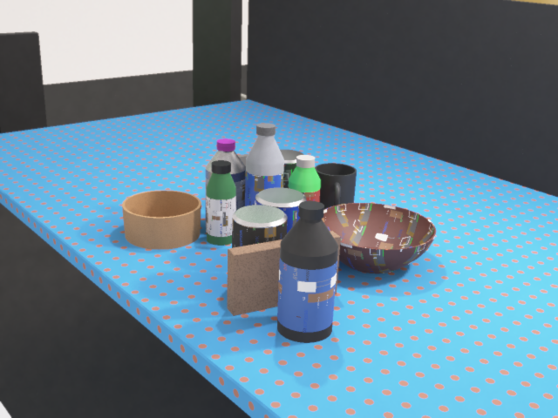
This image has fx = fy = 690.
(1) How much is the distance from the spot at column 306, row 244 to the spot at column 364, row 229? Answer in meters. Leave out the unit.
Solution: 0.334
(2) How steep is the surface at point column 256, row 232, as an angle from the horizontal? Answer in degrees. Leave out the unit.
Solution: 90
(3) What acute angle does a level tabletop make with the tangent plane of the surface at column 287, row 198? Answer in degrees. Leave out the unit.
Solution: 0
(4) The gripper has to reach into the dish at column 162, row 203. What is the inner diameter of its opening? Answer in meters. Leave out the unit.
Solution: 0.117
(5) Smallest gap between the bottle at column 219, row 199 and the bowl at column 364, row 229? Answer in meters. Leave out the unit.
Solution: 0.129
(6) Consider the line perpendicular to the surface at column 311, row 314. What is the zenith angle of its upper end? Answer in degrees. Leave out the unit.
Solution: 90
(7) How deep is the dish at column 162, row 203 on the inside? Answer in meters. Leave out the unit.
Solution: 0.052
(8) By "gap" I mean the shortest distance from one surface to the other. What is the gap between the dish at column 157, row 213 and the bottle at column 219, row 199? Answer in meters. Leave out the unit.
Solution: 0.011
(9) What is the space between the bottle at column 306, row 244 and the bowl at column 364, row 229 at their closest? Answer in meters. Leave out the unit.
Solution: 0.105
